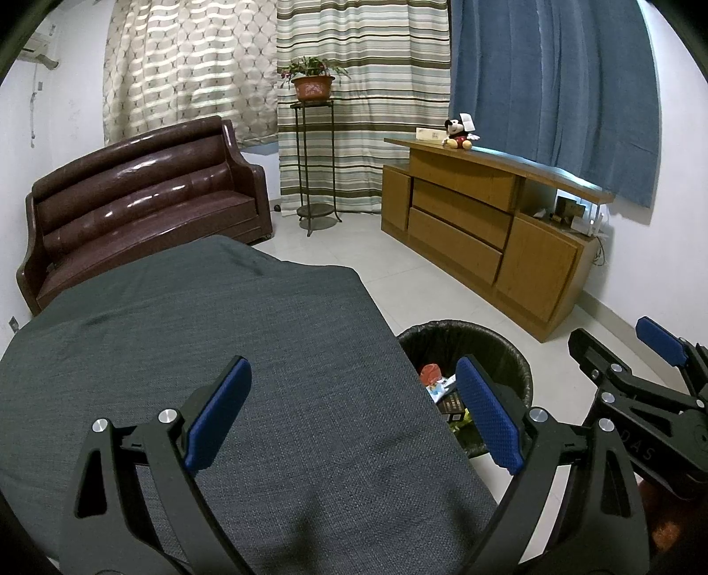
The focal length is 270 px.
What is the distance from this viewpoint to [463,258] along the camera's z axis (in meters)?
1.300

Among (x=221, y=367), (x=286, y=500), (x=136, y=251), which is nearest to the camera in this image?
(x=286, y=500)

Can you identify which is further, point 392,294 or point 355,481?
point 392,294

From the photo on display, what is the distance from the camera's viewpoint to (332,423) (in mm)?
200

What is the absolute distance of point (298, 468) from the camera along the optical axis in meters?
0.166

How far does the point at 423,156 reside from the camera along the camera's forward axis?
1.261 metres

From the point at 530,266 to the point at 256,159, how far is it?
2125 mm

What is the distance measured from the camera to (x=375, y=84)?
1577mm

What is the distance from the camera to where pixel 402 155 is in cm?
185.7

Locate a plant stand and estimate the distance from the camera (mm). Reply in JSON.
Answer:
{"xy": [318, 210], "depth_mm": 1951}

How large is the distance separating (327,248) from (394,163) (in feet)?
2.819

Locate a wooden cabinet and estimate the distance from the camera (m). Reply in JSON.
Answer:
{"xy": [478, 221], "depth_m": 1.136}

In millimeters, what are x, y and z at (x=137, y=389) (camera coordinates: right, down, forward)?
(-229, 108, 203)

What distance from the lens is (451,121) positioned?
3.916 feet

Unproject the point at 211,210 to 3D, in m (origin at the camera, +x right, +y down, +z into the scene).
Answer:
(-0.912, -0.482, 1.508)

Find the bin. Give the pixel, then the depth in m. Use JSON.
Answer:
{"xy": [500, 345], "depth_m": 0.389}

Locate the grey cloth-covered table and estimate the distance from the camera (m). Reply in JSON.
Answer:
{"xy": [221, 345], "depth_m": 0.267}

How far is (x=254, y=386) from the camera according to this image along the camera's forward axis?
0.227 m

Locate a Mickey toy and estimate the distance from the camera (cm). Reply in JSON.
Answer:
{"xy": [460, 133], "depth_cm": 121.4}

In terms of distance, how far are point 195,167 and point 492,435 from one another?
226.6 centimetres

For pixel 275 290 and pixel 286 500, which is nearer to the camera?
pixel 286 500

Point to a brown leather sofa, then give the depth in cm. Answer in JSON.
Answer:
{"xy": [141, 199], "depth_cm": 141.0}

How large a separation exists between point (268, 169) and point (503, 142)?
1816 mm
